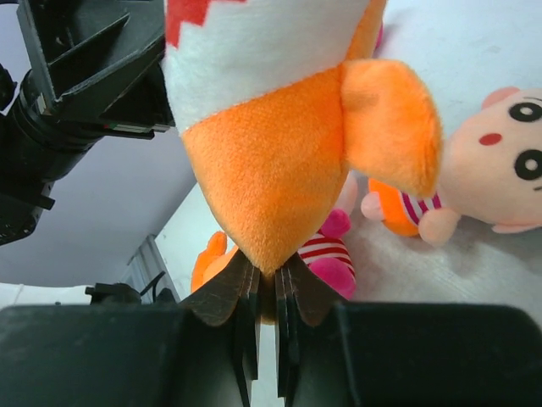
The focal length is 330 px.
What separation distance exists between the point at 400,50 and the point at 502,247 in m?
0.341

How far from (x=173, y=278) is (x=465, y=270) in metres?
0.483

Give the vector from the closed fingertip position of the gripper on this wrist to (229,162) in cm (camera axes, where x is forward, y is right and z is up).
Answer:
(-4.6, -0.9, 3.1)

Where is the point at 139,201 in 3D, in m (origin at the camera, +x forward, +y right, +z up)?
(0.713, -0.279, 0.002)

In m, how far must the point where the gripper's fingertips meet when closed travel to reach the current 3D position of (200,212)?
0.533

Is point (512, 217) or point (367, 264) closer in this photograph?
point (512, 217)

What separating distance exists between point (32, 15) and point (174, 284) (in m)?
0.506

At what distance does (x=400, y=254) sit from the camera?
352mm

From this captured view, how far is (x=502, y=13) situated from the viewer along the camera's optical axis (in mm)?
410

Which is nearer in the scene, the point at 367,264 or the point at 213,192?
the point at 213,192

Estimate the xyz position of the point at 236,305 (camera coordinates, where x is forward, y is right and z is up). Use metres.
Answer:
(0.076, -0.007, -0.024)

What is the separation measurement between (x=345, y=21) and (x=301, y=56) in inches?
0.64

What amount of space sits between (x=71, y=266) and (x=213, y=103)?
742 millimetres

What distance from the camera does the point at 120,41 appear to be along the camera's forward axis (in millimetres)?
154

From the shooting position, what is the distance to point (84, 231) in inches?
26.90

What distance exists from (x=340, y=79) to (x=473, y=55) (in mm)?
411

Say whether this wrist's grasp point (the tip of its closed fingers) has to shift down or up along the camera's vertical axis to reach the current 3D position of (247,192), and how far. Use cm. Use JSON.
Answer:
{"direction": "up", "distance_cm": 2.2}

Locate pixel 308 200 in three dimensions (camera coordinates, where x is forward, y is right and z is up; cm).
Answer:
(10.7, 1.3, 0.1)

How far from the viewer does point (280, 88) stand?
0.323 feet

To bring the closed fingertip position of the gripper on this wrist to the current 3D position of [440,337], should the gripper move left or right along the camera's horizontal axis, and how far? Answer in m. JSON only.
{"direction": "right", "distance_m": 0.019}

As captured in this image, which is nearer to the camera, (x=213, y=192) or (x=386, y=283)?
(x=213, y=192)

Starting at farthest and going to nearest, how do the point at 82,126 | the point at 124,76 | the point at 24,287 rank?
1. the point at 24,287
2. the point at 82,126
3. the point at 124,76

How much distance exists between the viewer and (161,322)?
0.105ft

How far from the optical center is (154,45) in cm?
14.1

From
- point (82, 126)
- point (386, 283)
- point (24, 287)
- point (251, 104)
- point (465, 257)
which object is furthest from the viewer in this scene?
point (24, 287)

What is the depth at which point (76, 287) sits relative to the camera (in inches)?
17.48

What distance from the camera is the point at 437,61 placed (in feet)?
1.453
